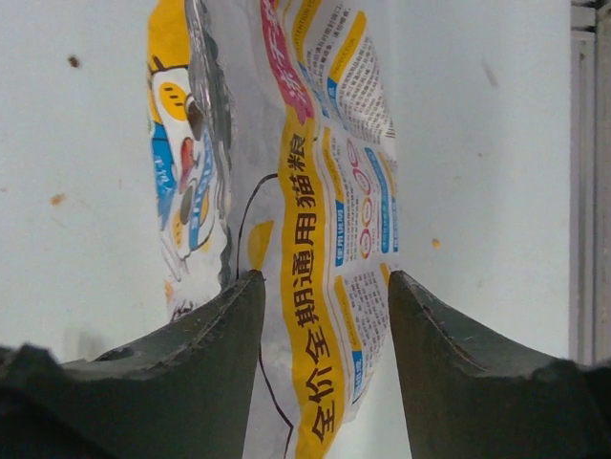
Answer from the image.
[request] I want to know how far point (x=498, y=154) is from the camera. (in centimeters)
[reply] Looks like 43.3 cm.
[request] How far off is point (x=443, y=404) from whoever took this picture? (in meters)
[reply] Close to 0.079 m.
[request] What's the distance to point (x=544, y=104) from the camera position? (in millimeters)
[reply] 439 mm or so.
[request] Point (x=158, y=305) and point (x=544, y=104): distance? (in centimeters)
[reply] My estimate is 45.8 cm.
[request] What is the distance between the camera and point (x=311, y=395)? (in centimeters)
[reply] The camera is 17.4 cm from point (x=311, y=395).
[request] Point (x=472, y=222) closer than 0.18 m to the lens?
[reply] no
